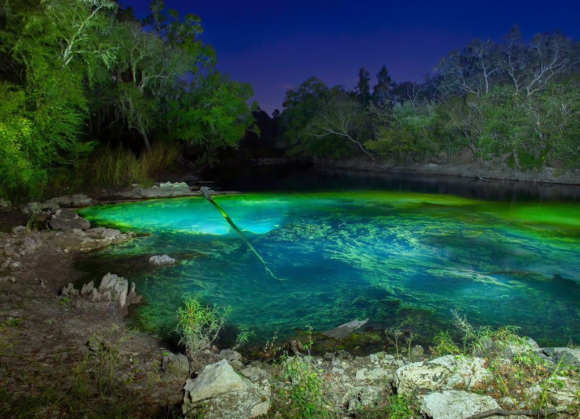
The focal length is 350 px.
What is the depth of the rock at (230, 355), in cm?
419.1
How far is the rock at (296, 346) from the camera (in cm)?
443.8
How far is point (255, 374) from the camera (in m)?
3.586
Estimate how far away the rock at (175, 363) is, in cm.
373.6
